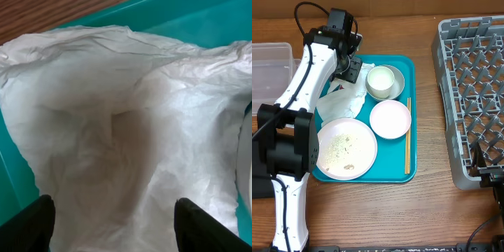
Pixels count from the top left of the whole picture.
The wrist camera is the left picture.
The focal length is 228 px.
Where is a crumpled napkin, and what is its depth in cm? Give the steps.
Position in the image: (122, 133)
Opposite edges: (12, 138), (237, 138)
Size in the image = 237 - 12 = 225 px
Real size ~ 13.3 cm
Distance = focal length * real size / size in the image = 228 * 13.3 / 225 = 13.5 cm
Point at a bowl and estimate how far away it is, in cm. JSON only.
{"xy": [249, 140], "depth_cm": 11.0}
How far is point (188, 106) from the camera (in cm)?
12.0
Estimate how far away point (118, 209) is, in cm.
12.5
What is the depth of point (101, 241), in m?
0.125
